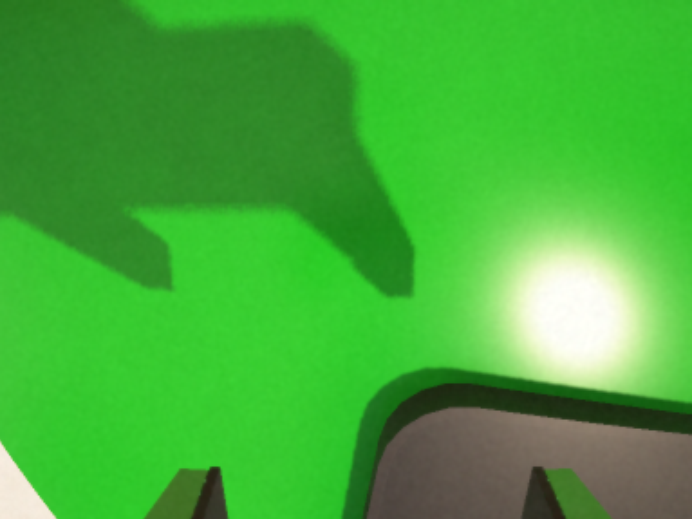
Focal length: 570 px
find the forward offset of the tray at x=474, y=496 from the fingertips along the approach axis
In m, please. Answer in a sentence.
The forward offset of the tray at x=474, y=496 from the gripper's fingertips along the approach axis is 0.068 m.

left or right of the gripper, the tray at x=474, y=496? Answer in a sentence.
Aligning the TCP with the tray at x=474, y=496 requires a shift to the right.

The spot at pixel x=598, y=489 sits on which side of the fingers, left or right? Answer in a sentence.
With respect to the fingers, the spot at pixel x=598, y=489 is located on the right.

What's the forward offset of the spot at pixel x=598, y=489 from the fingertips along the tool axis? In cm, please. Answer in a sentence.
Counting only the direction the gripper points, the spot at pixel x=598, y=489 is ahead of the jaw tips by 6.6 cm.

